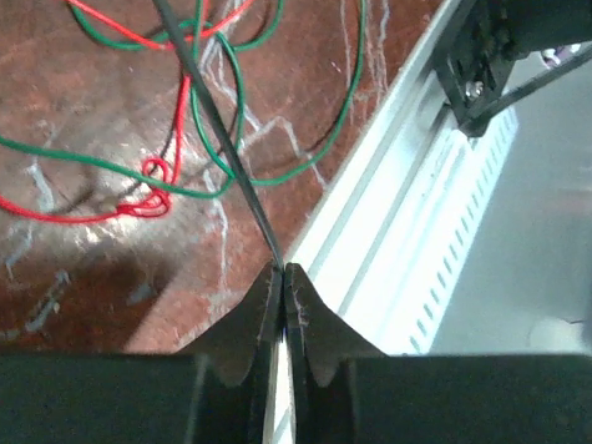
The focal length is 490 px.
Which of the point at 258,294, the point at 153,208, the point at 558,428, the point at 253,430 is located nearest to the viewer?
the point at 558,428

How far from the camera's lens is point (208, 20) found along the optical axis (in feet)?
0.56

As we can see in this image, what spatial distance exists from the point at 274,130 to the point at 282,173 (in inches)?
0.71

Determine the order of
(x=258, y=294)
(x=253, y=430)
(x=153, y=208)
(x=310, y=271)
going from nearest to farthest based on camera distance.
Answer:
(x=253, y=430) → (x=258, y=294) → (x=153, y=208) → (x=310, y=271)

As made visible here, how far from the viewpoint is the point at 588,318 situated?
21.91 inches

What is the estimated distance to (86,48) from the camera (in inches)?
5.46

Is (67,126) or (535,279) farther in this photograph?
(535,279)

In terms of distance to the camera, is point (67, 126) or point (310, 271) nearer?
point (67, 126)

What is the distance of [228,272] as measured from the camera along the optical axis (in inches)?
7.17

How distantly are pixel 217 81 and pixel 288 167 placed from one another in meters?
0.05

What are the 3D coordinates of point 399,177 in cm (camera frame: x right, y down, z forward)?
(5.5, -2.4, 26.3)

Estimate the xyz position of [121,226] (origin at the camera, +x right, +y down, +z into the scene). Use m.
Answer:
(-0.054, 0.001, 0.150)

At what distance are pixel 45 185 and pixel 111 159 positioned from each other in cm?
2.1

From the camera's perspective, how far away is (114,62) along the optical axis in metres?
0.14

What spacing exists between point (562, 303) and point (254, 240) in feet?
1.34

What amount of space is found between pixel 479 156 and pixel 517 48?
0.242 feet

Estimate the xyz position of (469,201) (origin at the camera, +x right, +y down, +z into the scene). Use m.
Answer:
(0.113, -0.014, 0.321)

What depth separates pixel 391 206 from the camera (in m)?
0.26

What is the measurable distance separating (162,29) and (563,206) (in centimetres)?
43.8

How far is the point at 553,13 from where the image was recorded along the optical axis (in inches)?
11.43

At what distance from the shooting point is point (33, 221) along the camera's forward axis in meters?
0.13

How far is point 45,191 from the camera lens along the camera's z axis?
13.3 centimetres

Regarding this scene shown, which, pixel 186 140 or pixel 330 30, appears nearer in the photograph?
pixel 186 140
